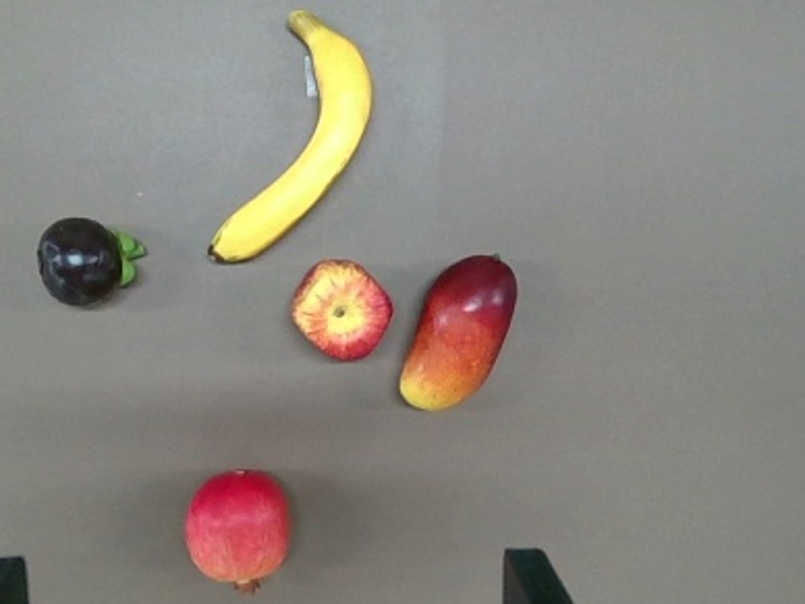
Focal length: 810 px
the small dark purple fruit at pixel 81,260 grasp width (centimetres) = 6.7
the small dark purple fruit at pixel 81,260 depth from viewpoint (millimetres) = 556
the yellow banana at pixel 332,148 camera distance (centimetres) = 57.0
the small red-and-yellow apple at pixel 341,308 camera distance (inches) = 21.8
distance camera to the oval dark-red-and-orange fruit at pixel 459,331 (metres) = 0.565
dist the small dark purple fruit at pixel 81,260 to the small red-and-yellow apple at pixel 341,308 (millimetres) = 182
